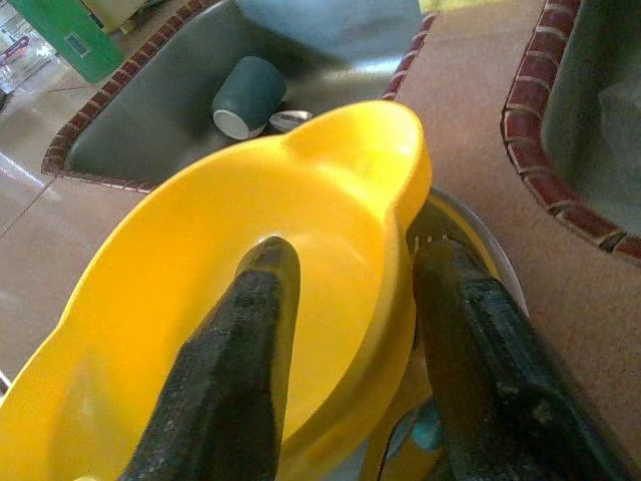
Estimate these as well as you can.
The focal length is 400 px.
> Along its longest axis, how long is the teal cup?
Roughly 11.3cm.
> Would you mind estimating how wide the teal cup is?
Roughly 7.3cm.
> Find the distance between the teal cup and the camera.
Roughly 53.5cm.
